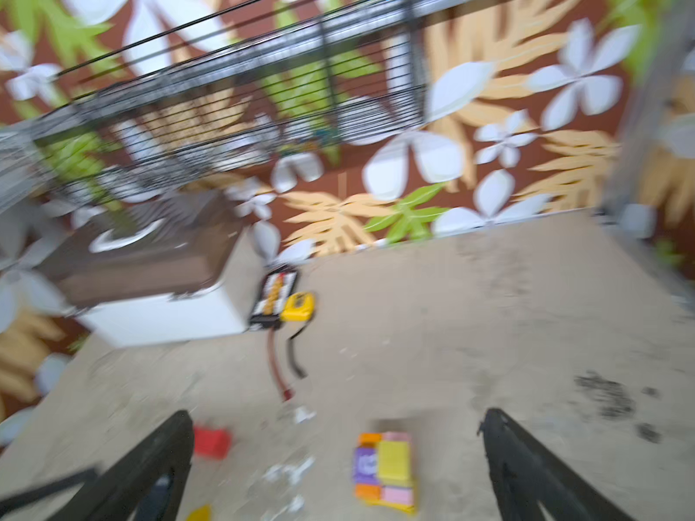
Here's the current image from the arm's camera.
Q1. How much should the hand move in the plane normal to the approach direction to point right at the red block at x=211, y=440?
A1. The in-plane displacement from the gripper axis to the red block at x=211, y=440 amounts to 16.8 centimetres to the left and 30.3 centimetres down.

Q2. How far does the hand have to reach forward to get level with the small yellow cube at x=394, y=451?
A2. 11.4 centimetres from the fingertips.

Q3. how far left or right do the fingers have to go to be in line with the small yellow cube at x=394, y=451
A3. I'd say 5.9 centimetres to the right.

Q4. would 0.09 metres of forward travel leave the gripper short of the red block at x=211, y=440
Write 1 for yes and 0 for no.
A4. 1

